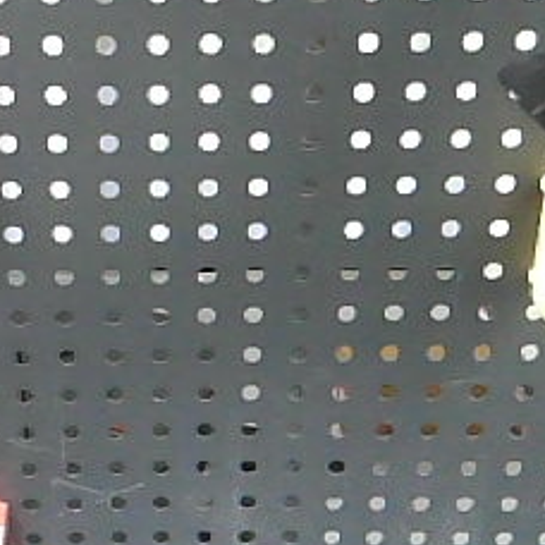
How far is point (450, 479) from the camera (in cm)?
42.6
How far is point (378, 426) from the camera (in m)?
0.41
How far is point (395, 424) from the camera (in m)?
0.41
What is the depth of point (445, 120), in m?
0.36
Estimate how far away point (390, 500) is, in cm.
42.9
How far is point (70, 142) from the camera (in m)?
0.37
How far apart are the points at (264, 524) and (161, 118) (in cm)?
16.2
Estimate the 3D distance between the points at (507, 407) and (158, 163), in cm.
15.3
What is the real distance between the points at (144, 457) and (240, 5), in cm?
16.5
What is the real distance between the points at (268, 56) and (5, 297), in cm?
11.8
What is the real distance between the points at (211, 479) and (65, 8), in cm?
17.8
